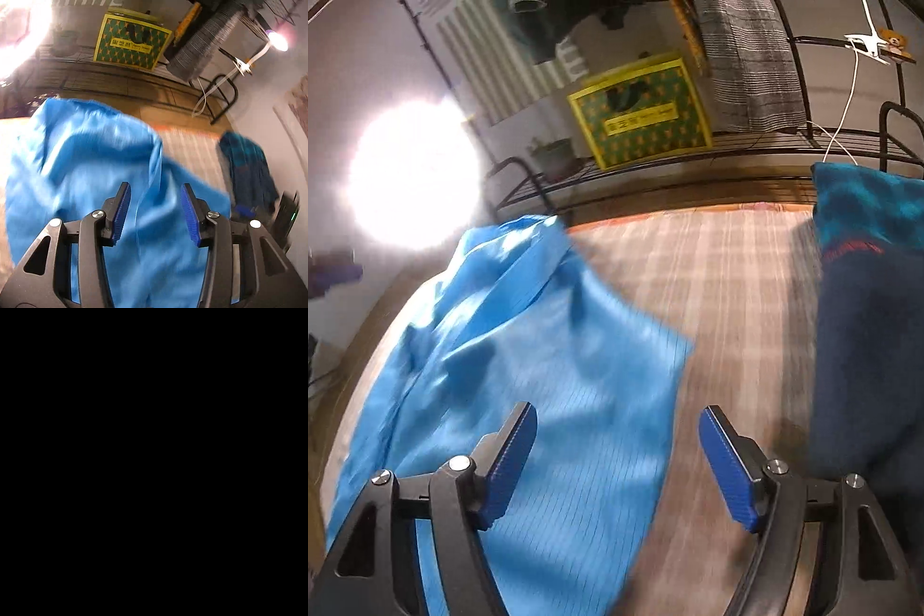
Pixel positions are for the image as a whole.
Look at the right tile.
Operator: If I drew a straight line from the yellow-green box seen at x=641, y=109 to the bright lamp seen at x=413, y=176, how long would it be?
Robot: 58 cm.
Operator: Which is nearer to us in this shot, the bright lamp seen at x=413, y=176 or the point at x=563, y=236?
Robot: The point at x=563, y=236.
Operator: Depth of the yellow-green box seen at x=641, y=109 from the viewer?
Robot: 63 cm.
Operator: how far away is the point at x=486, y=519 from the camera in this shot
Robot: 6 cm.
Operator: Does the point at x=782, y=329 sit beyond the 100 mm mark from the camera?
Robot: Yes.
